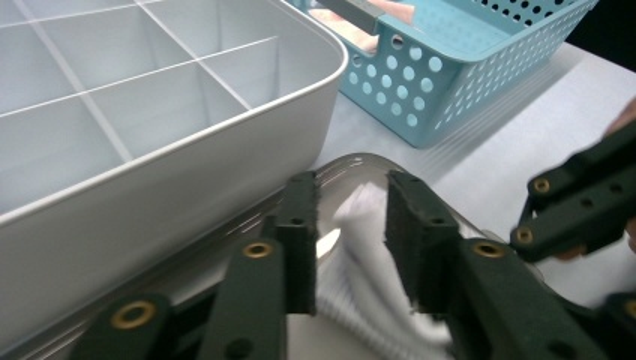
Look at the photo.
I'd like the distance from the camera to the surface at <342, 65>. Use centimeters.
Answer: About 16.3 centimeters.
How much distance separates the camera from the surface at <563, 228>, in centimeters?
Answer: About 12.0 centimeters.
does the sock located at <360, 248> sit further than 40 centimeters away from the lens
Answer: No.
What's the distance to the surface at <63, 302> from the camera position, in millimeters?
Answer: About 133 millimeters.
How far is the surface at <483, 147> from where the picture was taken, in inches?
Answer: About 10.3 inches.
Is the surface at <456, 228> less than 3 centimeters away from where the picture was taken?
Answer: No.
